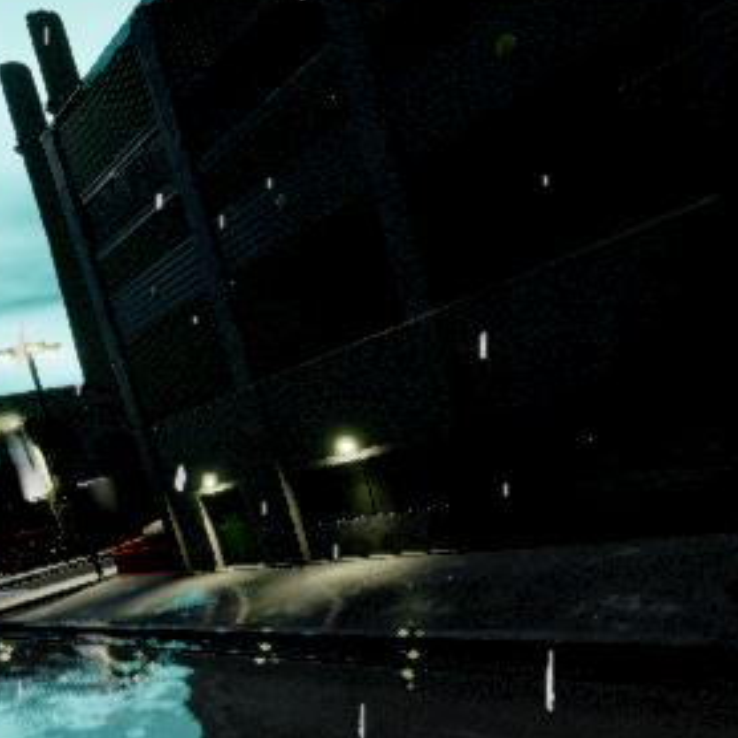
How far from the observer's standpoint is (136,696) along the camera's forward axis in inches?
542

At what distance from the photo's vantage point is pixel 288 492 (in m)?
24.3

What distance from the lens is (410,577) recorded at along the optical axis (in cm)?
1734

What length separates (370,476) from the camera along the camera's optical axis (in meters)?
21.4

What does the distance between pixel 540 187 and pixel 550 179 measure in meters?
0.28

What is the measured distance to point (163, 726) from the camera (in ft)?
37.7

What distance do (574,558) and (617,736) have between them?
25.5ft

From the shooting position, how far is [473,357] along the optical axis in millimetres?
17522

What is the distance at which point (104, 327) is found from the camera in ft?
104

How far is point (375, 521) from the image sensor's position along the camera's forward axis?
21.3 metres

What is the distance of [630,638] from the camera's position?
824cm

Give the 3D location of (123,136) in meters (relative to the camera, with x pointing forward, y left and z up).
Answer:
(28.27, 6.68, 6.37)

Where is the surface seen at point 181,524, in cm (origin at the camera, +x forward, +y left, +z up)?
(3066, 617, -553)

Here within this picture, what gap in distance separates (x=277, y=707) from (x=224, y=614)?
34.3 ft

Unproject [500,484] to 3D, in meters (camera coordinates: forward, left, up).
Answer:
(17.44, -2.75, -2.44)
